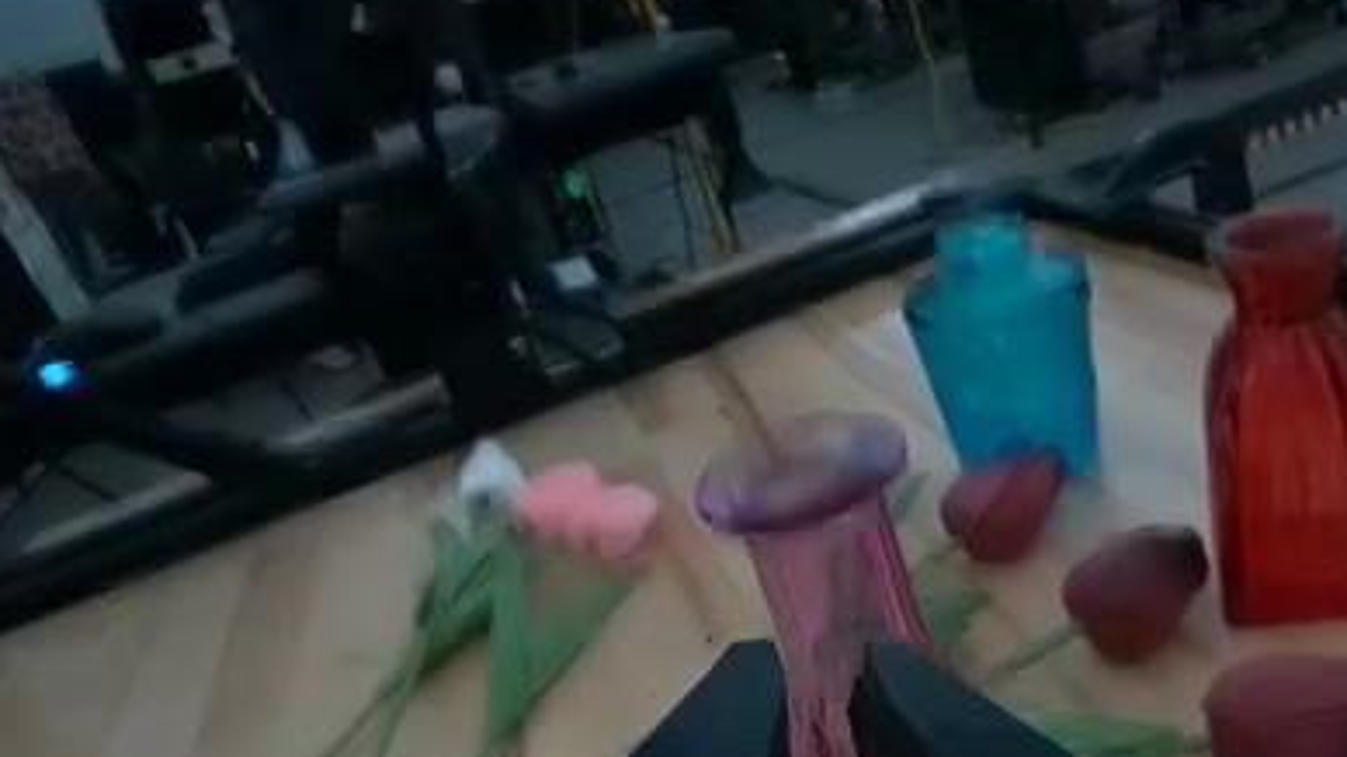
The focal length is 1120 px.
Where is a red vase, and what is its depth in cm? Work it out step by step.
Position in the image: (1317, 546)
Opposite edges: (1275, 208), (1325, 615)
Apparent size = sqrt((1325 - 1275)^2 + (615 - 208)^2) = 410 px
True size: about 11.4 cm
Depth = focal length * true size / apparent size = 1120 * 11.4 / 410 = 31.1 cm
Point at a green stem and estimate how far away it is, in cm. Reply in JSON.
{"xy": [1064, 633], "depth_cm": 34.8}
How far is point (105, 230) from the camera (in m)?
4.986
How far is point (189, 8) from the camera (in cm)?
46.6
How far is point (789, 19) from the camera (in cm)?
540.0
